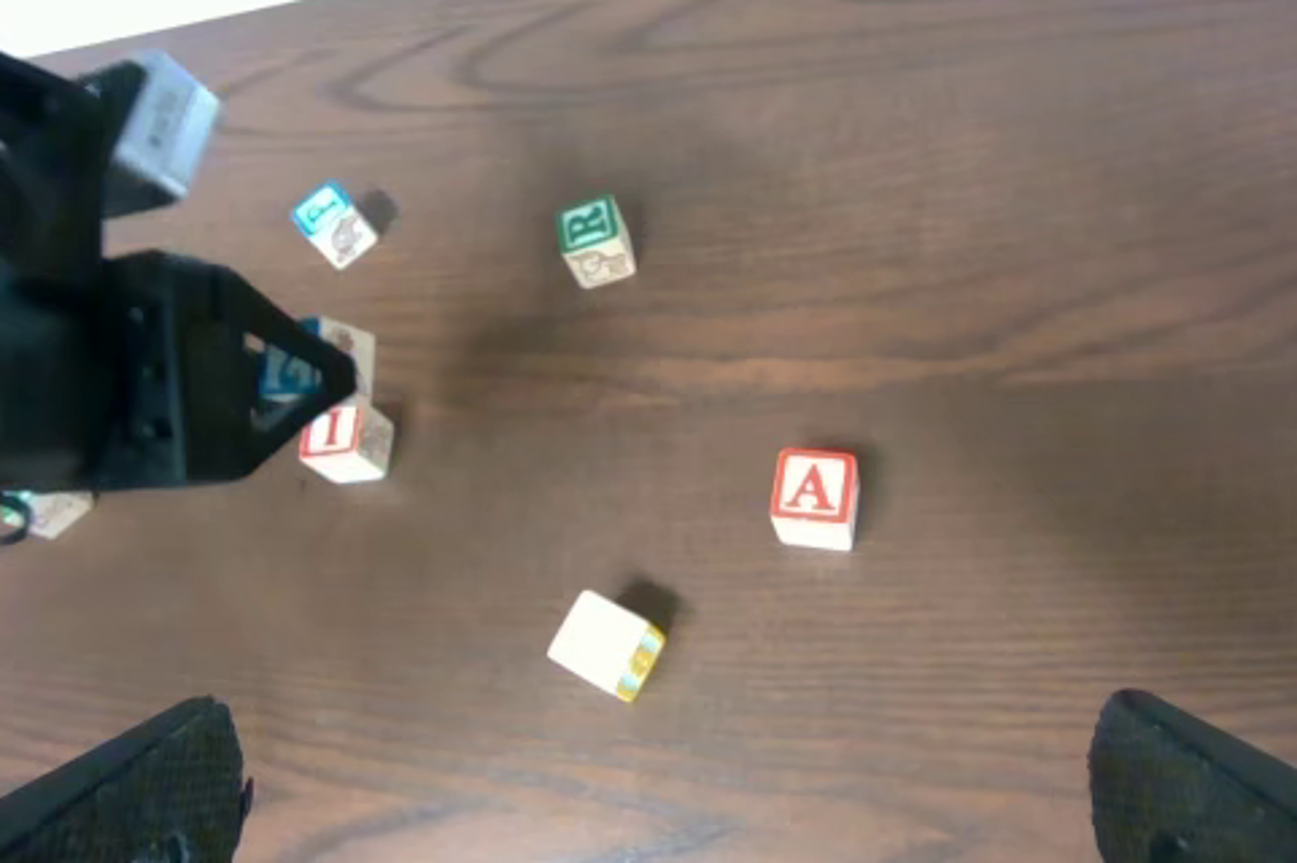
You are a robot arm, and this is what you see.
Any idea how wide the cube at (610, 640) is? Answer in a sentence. The width across the cube at (610, 640) works out to 40 mm.
